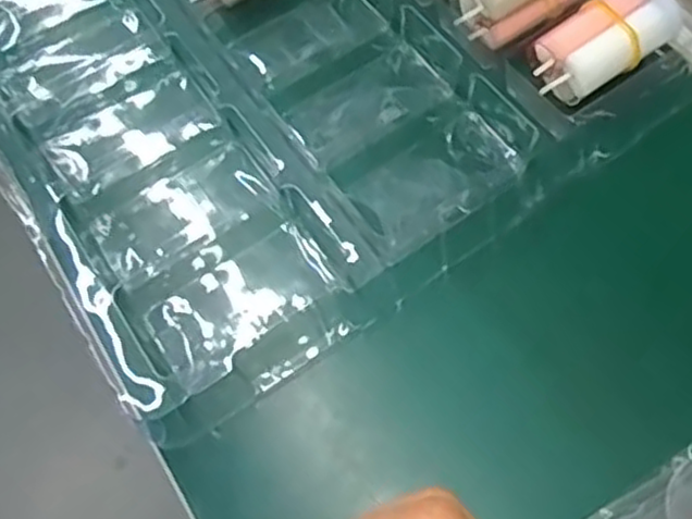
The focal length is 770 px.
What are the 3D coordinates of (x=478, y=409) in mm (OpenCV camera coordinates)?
(54, 61, 316)

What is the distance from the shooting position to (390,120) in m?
0.35

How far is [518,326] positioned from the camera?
1.049 feet

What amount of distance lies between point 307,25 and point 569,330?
0.624 ft

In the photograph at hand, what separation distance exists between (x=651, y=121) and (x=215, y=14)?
0.21 metres

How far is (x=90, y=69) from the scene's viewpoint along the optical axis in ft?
1.20

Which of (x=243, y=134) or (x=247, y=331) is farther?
(x=243, y=134)

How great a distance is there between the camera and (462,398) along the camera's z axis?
317 millimetres

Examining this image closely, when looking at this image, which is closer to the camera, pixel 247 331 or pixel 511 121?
pixel 247 331

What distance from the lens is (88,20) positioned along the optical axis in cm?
37.6

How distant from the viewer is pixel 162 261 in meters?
0.33

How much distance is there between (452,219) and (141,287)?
5.22 inches

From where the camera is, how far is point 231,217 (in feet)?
1.10

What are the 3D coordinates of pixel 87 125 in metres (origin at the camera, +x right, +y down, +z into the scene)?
(-0.119, -0.062, 0.359)

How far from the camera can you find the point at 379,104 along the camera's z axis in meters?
0.35

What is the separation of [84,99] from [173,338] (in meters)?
0.12

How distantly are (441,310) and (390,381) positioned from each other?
0.04 meters

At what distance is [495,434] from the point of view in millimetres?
316

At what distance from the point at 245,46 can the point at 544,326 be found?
19.2 cm

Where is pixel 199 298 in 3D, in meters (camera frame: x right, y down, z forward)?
(-0.060, 0.016, 0.323)
